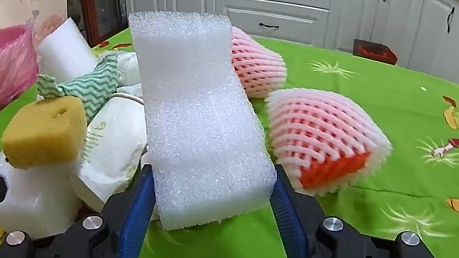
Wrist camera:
The white foam block at (x=213, y=169) sits one hundred nine millimetres from the camera.
The estimated width of the white foam block at (x=213, y=169) is fifty millimetres.
By my estimate, the small dark red bin is one thousand three hundred nine millimetres from the camera.
The white foam block at (x=213, y=169) and the small dark red bin at (x=371, y=50) sit about one thousand five hundred thirty-nine millimetres from each other.
